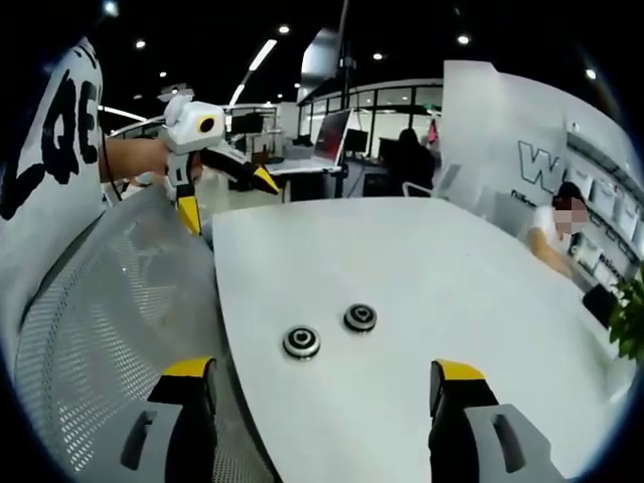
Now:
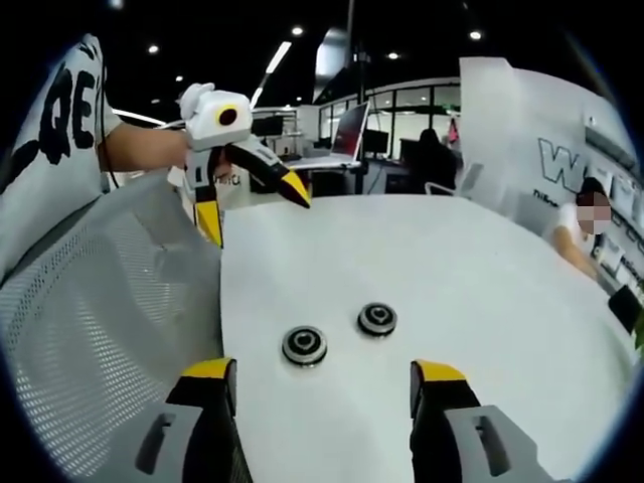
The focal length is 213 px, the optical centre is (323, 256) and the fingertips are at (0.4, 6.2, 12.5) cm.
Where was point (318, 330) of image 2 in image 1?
[312, 329]
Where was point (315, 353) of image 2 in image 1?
[311, 348]
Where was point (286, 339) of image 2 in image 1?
[286, 336]
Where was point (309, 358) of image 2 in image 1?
[306, 352]
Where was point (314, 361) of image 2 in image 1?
[310, 355]
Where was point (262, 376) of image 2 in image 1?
[265, 368]
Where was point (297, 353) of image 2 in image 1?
[296, 348]
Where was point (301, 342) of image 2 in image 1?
[299, 339]
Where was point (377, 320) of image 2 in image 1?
[361, 318]
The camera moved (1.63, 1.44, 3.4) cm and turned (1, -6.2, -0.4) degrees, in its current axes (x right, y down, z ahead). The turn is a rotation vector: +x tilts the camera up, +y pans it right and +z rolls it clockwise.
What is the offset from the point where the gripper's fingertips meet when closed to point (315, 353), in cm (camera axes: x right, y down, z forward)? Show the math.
Match in image 1: (311, 348)
Lens distortion: small
Corrected for the turn = (311, 348) rotated by (-1, 6.2, 0.4) degrees = (333, 352)
Parallax in x = 333 - 315 = 18 px
Pixels from centre = 333 - 323 = 10 px
Depth = (focal length · move right - pixels from centre · move ahead) / parallax = (213 · 1.63 - 10 · 3.4) / 18 = (347.19 - 34) / 18 = 313.19 / 18 = 17.4 cm
Right of the camera ≈ -0.7 cm
Down from the camera ≈ 8.6 cm
From the fingertips = (right, down, depth) - fingertips = (-0.7, 8.6, 17.4) - (0.4, 6.2, 12.5) = (-1.1, 2.4, 4.9) cm
Would closing now pinch that exact spot? no
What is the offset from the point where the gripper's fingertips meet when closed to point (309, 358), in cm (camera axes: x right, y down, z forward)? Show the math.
Match in image 1: (306, 352)
Lens distortion: small
Corrected for the turn = (306, 352) rotated by (-1, 6.2, 0.4) degrees = (328, 356)
Parallax in x = 328 - 309 = 19 px
Pixels from centre = 328 - 323 = 5 px
Depth = (focal length · move right - pixels from centre · move ahead) / parallax = (213 · 1.63 - 5 · 3.4) / 19 = (347.19 - 17) / 19 = 330.19 / 19 = 17.4 cm
Right of the camera ≈ -1.3 cm
Down from the camera ≈ 9.1 cm
From the fingertips = (right, down, depth) - fingertips = (-1.3, 9.1, 17.4) - (0.4, 6.2, 12.5) = (-1.7, 2.9, 4.9) cm
Would closing now pinch that exact spot? no
